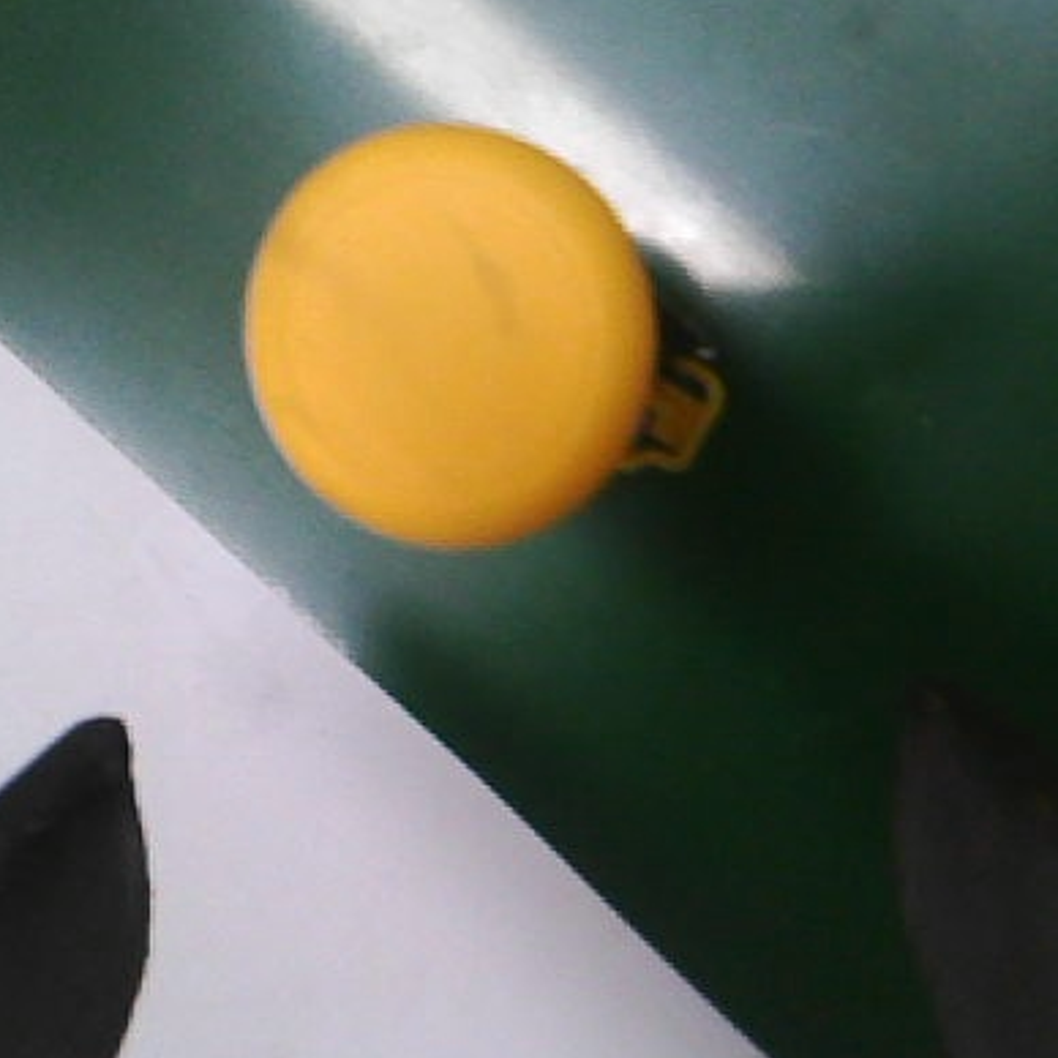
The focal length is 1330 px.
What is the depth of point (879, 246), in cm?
17.8
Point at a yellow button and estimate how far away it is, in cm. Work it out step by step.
Pixel: (448, 295)
Endpoints: (451, 126), (451, 546)
Span in the image = 546 − 126 = 420 px
Physical span ≈ 3.1 cm
Distance from the camera = focal length × physical span ÷ span in the image = 1330 × 3.1 ÷ 420 = 9.8 cm
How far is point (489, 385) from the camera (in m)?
0.095
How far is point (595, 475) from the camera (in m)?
0.098
